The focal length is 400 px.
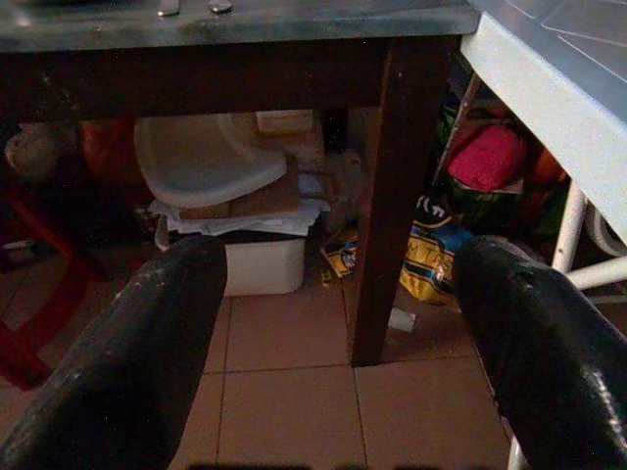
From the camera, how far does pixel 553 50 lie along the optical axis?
257 millimetres

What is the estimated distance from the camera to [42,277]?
3.305ft

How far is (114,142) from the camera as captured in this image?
848mm

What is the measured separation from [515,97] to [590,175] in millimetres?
94

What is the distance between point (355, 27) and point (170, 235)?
648 mm

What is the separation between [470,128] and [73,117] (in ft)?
2.768

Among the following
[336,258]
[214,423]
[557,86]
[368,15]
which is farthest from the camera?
[336,258]

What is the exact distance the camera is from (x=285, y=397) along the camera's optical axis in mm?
798

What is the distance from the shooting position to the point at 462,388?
0.807m

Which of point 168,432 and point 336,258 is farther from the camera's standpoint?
point 336,258

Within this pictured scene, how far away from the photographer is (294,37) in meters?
0.325

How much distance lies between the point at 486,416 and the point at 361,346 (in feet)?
0.910

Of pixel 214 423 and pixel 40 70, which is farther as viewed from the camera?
pixel 214 423

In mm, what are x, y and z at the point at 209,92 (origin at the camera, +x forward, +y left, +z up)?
(367, 101, 133)

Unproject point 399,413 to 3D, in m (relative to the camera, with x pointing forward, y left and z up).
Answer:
(0.774, -0.157, -0.346)

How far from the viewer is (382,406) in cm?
78.4

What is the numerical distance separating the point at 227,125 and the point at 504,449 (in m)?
0.854

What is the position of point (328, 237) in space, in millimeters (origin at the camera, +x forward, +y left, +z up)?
(1001, -26, -3)

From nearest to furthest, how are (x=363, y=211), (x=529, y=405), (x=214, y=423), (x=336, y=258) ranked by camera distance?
1. (x=529, y=405)
2. (x=363, y=211)
3. (x=214, y=423)
4. (x=336, y=258)

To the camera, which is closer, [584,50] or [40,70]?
[584,50]

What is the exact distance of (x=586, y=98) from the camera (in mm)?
215

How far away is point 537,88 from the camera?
25.8cm
